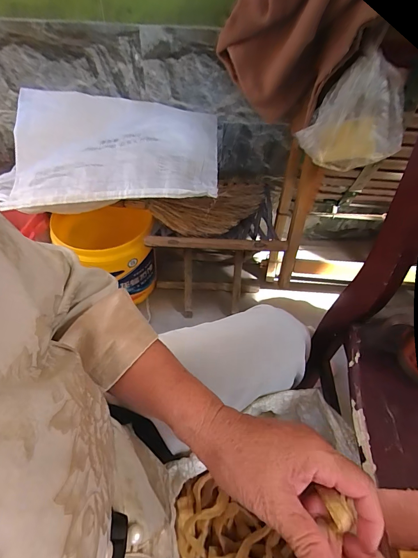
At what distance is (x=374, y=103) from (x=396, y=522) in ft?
1.911

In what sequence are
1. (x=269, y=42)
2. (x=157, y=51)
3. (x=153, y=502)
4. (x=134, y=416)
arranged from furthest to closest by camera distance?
1. (x=157, y=51)
2. (x=269, y=42)
3. (x=134, y=416)
4. (x=153, y=502)

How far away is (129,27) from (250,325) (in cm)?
69.4

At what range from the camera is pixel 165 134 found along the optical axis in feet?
2.482

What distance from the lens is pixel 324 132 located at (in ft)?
2.002

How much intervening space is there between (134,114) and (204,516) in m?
0.847

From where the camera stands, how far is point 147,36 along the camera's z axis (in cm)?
74.0

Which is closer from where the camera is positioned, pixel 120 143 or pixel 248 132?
pixel 120 143

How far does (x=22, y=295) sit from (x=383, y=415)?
0.400 meters

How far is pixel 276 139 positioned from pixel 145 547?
0.913 meters

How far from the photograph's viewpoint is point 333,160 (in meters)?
0.652

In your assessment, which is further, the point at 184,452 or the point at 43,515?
the point at 184,452

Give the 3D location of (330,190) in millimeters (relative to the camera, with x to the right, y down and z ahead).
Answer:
(321, -234, 869)

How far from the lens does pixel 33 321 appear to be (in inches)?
7.00

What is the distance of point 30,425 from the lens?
13.4cm

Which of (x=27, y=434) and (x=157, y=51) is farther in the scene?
(x=157, y=51)

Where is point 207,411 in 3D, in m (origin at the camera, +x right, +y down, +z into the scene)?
(-0.001, 0.101, 0.250)

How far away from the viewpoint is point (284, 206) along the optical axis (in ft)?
2.817

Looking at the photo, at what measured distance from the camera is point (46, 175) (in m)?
0.739

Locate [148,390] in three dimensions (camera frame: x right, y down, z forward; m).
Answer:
(-0.048, 0.090, 0.265)

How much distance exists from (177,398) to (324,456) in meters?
0.111

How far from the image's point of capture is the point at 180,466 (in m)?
0.416

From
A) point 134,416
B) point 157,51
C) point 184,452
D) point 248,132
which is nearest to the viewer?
point 134,416
